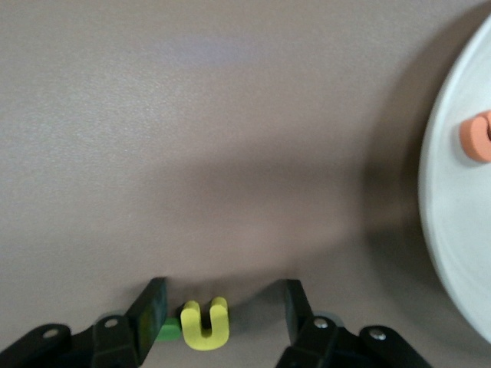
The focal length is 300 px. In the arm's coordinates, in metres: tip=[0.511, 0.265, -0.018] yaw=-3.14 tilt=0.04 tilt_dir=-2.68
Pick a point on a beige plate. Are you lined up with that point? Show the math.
Beige plate: pixel (453, 231)
Where the gripper would land: (227, 293)
Offset right in the picture ≈ 0.115 m
Offset up in the picture ≈ 0.037 m
Picture right, in the arm's axes = (cos(yaw), sin(yaw)) = (cos(-3.14), sin(-3.14)) = (-1.000, -0.002)
Picture up, in the arm's axes = (-sin(yaw), cos(yaw)) = (0.002, -1.000)
Move = offset right × picture right + offset up × picture up = 0.115 × (-1.000, -0.002) + 0.037 × (0.002, -1.000) = (-0.115, -0.037) m
Goal = tip + move = (0.511, 0.265) + (-0.115, -0.037) = (0.396, 0.228) m
Distance to move = √((-0.115)² + (-0.037)²) = 0.121 m
Lined up (within 0.02 m)? 0.121 ≥ 0.02, so no
